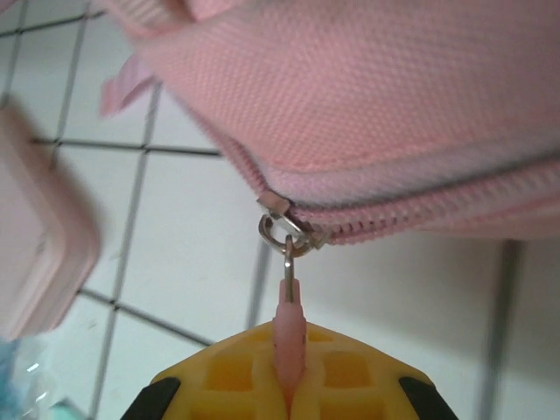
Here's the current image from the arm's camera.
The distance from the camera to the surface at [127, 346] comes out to 20.4 cm.
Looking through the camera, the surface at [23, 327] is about 21.6 cm away.
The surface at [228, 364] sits 7.2 cm from the camera.
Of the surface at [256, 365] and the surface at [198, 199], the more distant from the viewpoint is the surface at [198, 199].
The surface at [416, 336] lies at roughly 13.2 cm from the camera.
